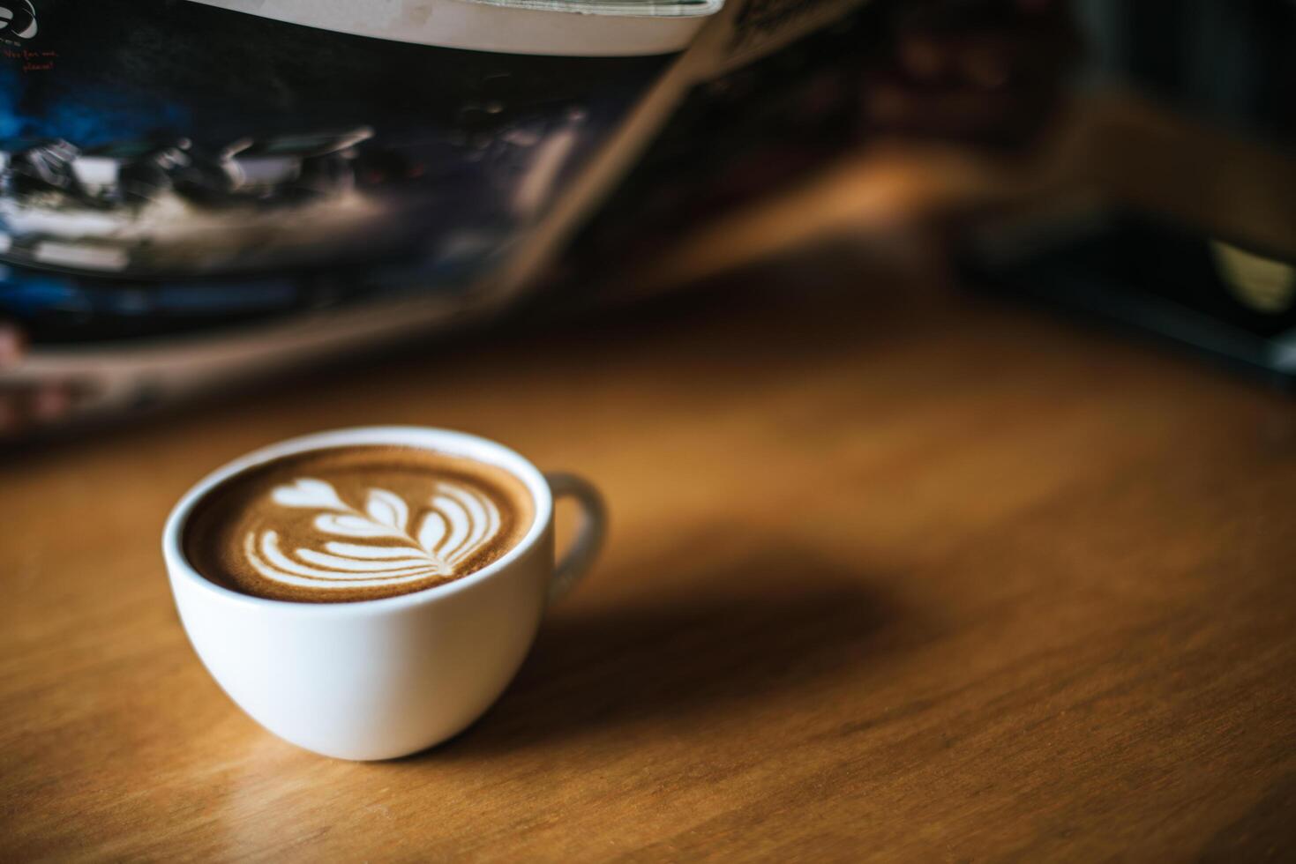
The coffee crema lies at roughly 43 cm from the camera.
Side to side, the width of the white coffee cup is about 9 cm.
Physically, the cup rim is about 10 cm in length.
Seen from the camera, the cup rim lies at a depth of 46 cm.
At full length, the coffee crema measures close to 9 cm.
